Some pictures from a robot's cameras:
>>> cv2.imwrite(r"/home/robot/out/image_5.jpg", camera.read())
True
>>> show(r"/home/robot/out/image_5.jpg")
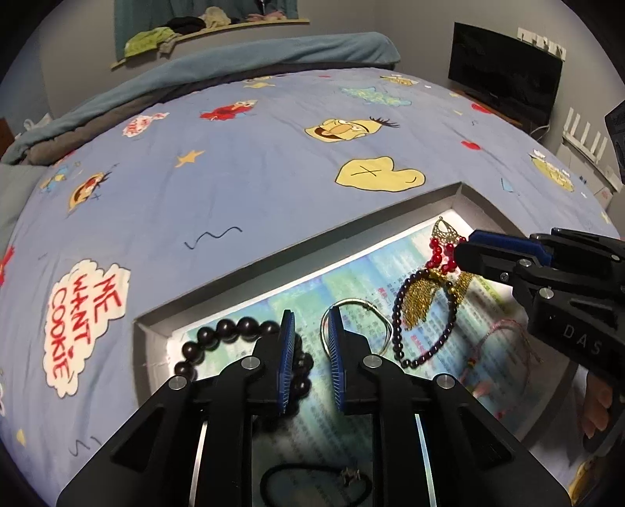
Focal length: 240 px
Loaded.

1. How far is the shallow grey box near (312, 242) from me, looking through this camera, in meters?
approx. 0.156 meters
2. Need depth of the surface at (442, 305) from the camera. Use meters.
approx. 0.154 meters
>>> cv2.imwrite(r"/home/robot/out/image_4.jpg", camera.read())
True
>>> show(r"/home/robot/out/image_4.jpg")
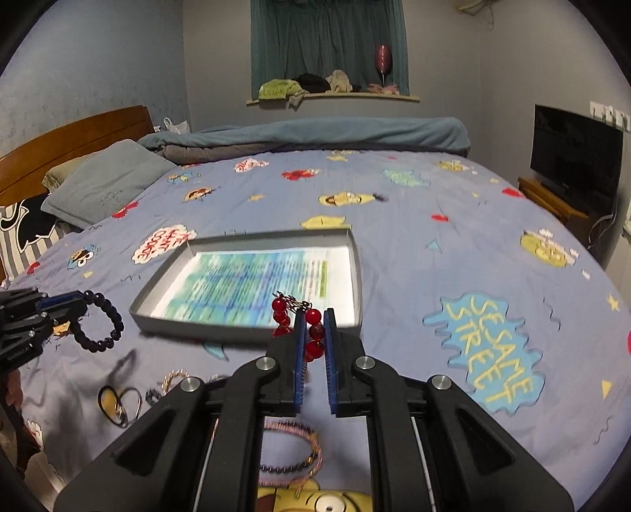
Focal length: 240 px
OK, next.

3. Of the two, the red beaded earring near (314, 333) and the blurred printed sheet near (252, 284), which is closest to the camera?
the red beaded earring
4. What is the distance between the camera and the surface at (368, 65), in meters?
approx. 2.057 meters
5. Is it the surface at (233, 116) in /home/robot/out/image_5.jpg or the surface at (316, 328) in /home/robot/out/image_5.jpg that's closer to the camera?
the surface at (316, 328) in /home/robot/out/image_5.jpg
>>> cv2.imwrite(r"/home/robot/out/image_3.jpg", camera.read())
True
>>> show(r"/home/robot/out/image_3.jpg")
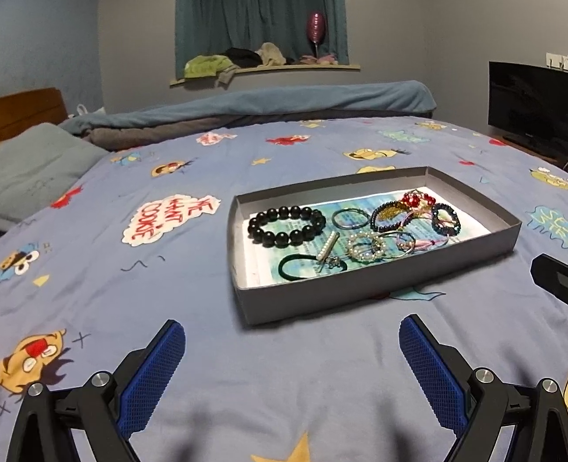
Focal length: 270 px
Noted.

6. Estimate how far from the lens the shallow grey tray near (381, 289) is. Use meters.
approx. 0.197 meters
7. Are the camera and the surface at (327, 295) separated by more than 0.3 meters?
no
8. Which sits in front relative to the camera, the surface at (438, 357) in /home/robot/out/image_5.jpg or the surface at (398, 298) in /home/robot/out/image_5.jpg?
the surface at (438, 357) in /home/robot/out/image_5.jpg
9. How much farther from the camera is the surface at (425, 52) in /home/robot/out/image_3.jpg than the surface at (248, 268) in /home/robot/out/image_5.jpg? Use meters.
1.717 meters
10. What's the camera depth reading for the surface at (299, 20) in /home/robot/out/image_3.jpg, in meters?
approx. 2.228 meters
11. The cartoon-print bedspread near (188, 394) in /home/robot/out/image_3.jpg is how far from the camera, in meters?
approx. 0.143 meters
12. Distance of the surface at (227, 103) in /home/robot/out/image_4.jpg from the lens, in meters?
approx. 1.938 meters
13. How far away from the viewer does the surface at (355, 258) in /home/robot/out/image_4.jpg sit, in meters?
approx. 0.307 meters
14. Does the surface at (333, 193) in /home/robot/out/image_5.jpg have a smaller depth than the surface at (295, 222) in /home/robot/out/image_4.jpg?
yes
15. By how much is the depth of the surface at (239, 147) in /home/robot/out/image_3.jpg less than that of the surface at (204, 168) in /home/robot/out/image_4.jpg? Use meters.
0.236 meters
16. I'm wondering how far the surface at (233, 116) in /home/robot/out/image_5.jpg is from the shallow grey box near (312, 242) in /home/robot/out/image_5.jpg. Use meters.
approx. 0.404 meters
